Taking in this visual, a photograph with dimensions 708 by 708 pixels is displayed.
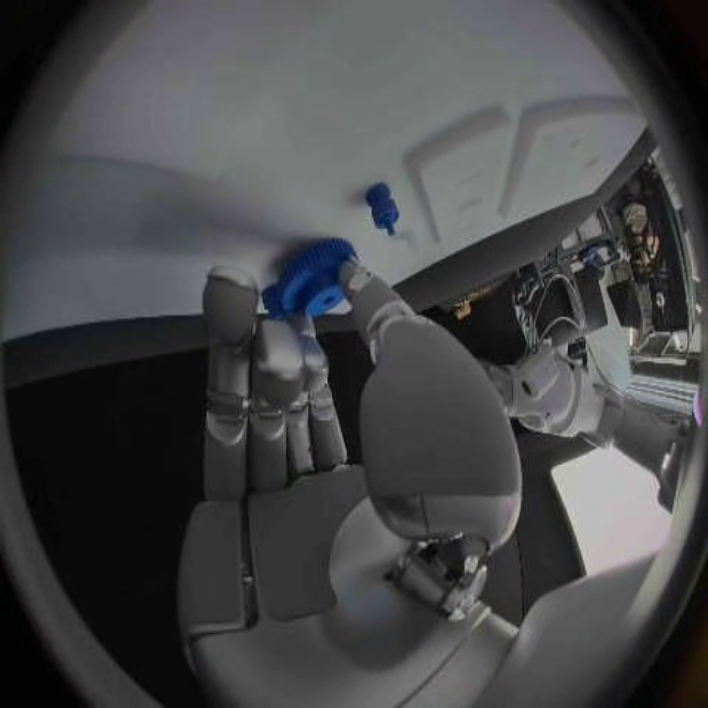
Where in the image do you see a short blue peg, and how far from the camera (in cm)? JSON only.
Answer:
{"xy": [384, 204], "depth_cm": 8.5}

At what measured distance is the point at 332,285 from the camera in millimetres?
122

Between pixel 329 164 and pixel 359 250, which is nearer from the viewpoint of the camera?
pixel 329 164

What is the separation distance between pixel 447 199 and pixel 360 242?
0.063 m

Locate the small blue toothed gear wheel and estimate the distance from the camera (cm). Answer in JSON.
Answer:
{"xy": [311, 275], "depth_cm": 11.8}

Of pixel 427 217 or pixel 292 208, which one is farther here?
pixel 427 217

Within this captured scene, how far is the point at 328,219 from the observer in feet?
0.325

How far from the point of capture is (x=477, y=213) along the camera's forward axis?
12.0 centimetres

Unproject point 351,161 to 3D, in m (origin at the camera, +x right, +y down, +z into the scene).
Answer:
(0.002, -0.065, 0.068)

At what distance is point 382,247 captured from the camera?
148 mm

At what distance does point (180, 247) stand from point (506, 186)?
0.198 m

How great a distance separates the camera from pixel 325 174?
71 millimetres

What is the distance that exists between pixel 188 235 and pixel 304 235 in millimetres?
62

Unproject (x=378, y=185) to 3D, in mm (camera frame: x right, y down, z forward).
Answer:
(15, -67, 84)

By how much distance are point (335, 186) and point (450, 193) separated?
68 millimetres

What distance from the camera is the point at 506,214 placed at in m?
0.133

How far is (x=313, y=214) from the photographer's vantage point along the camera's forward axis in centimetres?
9.2

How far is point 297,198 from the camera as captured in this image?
78mm

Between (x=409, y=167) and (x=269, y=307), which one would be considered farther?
(x=269, y=307)
